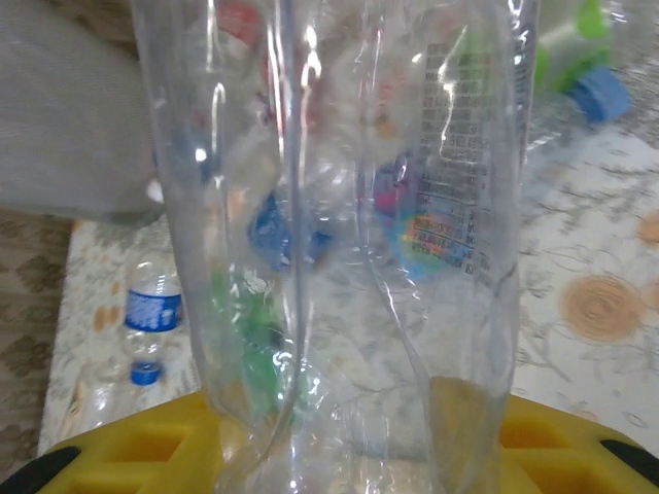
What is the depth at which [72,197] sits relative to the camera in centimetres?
45.5

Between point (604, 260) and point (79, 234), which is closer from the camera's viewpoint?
point (604, 260)

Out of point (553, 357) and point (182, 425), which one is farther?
point (553, 357)

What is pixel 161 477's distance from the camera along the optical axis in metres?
0.055

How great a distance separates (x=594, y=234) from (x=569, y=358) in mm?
77

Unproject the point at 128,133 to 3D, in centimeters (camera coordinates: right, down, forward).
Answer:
(-23.0, -12.8, 44.8)

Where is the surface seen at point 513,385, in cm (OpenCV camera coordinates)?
(11.4, 8.7, 25.1)

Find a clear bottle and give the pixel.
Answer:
[339, 257]

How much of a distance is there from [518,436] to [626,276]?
8.22 inches

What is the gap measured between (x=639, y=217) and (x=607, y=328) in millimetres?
67

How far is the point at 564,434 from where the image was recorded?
64mm

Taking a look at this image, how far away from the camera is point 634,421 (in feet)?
0.704

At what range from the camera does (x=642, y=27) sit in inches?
9.80

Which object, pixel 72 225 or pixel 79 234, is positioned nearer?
pixel 79 234

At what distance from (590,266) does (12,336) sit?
2.695 feet

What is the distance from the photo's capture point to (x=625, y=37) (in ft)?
0.833

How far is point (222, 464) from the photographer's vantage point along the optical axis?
0.069 metres

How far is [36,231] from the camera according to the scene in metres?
0.719
